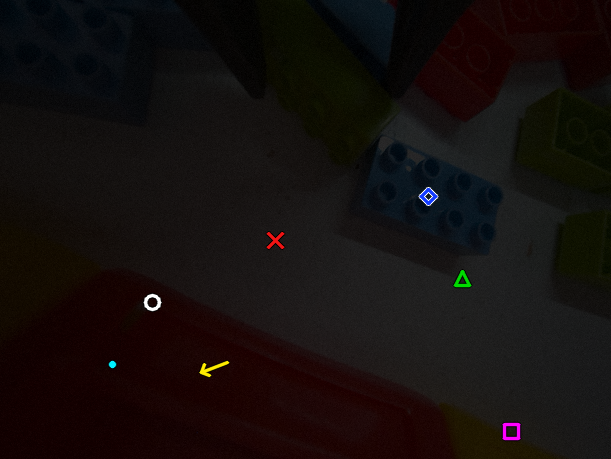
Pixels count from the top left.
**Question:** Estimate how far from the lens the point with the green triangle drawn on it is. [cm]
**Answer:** ~12.6 centimeters

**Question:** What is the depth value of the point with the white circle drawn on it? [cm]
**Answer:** ~8.0 centimeters

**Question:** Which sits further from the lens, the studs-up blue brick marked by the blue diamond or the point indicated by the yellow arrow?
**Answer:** The studs-up blue brick marked by the blue diamond

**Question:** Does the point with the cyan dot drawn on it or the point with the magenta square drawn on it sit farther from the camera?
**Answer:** The point with the magenta square drawn on it

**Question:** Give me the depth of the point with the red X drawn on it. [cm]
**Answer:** ~11.8 centimeters

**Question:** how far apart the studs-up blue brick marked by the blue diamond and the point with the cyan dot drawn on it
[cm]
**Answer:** ~11.8 centimeters

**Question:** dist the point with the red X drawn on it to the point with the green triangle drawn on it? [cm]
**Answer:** ~9.7 centimeters

